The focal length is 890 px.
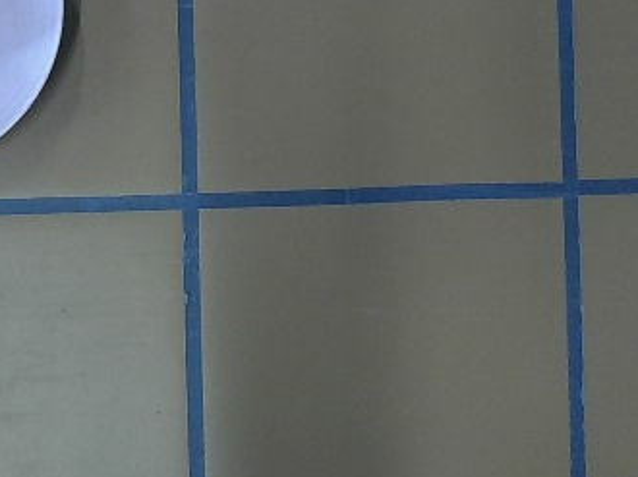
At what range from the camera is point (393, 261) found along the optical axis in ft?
1.857

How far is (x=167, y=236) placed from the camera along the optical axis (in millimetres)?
547

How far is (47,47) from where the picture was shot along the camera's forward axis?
515 millimetres

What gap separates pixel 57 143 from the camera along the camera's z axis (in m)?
0.536

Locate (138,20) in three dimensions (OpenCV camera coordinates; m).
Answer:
(-0.111, -0.135, 0.540)

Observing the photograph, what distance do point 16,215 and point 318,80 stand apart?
204 millimetres

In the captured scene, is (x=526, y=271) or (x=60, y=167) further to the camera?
(x=526, y=271)

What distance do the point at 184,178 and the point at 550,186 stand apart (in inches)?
9.05

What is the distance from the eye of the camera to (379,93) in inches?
22.11

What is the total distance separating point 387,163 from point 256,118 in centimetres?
8.7

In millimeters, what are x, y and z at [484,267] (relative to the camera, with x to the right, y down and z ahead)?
(103, 18, 574)

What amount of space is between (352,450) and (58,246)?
0.727ft

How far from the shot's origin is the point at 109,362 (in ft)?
1.787

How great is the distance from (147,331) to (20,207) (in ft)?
0.358

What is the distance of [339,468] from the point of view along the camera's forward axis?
1.857 ft

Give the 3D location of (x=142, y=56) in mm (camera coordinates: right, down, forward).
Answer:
(-109, -112, 541)

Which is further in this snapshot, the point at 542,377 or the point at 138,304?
the point at 542,377

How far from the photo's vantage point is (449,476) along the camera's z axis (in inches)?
22.65

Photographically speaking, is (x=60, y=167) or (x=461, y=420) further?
(x=461, y=420)

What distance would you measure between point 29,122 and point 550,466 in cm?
38.8

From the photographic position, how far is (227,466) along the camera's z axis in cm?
55.7
